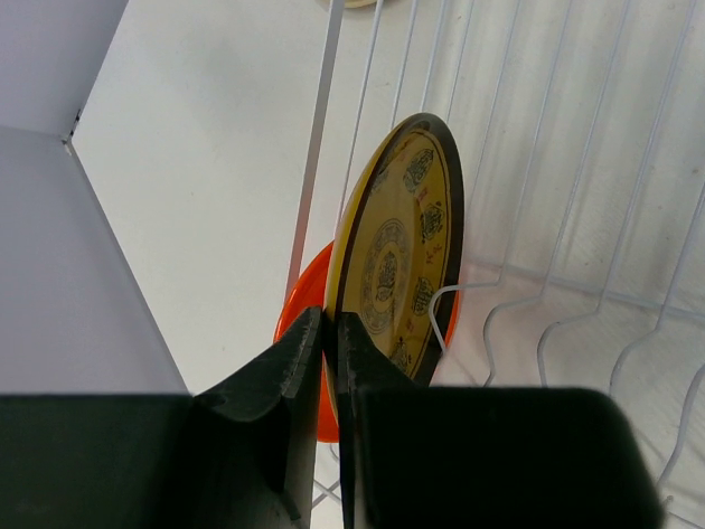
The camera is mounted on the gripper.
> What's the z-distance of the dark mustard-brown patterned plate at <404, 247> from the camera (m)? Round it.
Roughly 0.21 meters
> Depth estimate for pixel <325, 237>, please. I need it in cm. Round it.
Roughly 39 centimeters
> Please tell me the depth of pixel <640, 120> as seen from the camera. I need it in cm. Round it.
Roughly 25 centimeters
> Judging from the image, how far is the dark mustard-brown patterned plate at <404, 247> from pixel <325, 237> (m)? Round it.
Roughly 0.19 meters
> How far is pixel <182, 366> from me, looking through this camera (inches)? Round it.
Roughly 21 inches
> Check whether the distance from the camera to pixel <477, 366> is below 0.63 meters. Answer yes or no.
Yes
